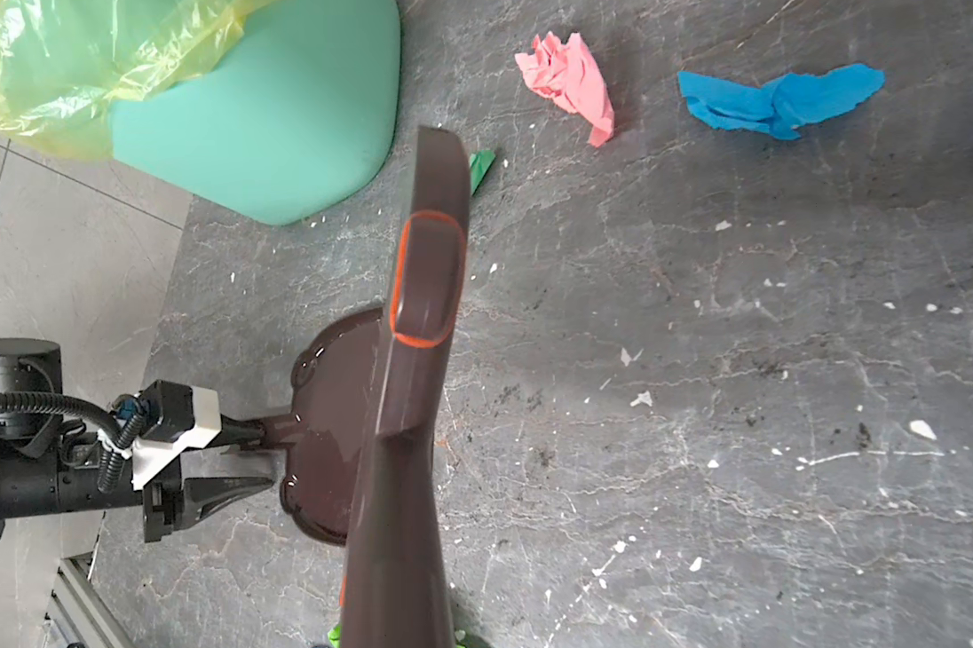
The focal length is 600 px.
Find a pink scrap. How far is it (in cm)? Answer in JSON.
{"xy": [562, 75], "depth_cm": 37.5}
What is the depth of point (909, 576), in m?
0.230
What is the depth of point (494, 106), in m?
0.421
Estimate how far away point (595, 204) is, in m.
0.352
